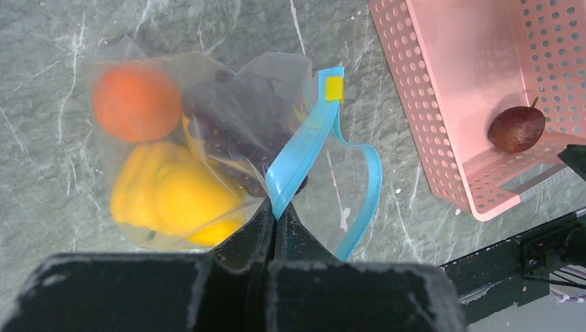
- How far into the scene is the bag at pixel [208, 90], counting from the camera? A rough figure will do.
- The camera is 32 cm from the bag at pixel [208, 90].
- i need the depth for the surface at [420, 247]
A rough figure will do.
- About 43 cm from the camera.
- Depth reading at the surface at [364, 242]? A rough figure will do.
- It's 40 cm away.
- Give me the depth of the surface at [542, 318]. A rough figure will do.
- Around 50 cm.
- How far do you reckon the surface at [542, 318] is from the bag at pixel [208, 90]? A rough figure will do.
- They're about 64 cm apart.
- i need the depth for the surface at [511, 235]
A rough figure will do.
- Looks like 46 cm.
